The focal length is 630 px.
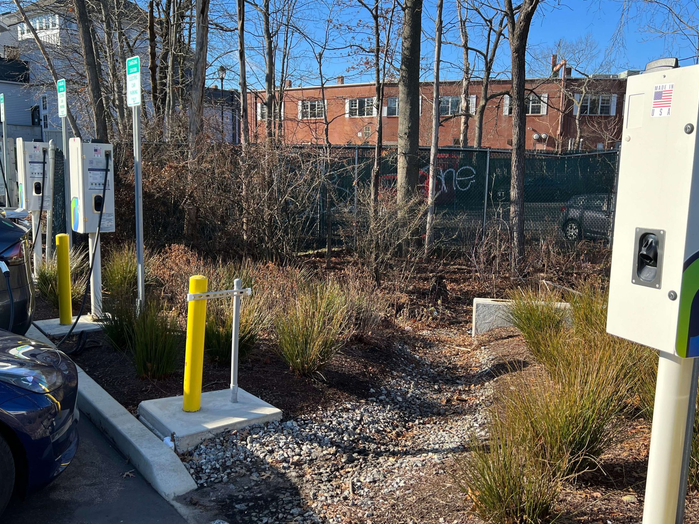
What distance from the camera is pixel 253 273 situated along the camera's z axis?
854 cm

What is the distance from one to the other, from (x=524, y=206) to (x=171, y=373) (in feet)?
31.7

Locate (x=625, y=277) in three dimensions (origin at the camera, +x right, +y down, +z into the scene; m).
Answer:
(1.12, 0.06, 2.59)

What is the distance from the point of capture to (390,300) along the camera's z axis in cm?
906

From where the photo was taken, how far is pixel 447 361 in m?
7.60

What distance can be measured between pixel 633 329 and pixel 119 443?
369 cm

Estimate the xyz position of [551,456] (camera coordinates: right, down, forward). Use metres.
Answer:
(1.22, 1.17, 3.83)

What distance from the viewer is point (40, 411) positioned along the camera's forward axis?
3.52 m

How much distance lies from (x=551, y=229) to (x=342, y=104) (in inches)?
1346

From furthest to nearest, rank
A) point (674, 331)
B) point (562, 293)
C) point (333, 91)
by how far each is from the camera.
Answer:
point (333, 91), point (562, 293), point (674, 331)

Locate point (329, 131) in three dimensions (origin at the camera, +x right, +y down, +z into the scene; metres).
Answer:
(-1.48, -9.69, 46.99)

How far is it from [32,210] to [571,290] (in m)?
7.59

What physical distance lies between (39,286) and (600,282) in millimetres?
7478

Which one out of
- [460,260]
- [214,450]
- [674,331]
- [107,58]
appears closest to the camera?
[674,331]

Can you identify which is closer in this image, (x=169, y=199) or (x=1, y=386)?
(x=1, y=386)

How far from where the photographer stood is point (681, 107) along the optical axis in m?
2.33

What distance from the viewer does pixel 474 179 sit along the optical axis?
47.7 ft

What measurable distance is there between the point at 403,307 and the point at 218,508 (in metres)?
5.78

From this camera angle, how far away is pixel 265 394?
545 cm

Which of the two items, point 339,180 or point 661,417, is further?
point 339,180

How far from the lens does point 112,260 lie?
943 cm

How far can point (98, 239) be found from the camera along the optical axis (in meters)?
7.26

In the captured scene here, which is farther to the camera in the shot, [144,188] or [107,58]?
[107,58]
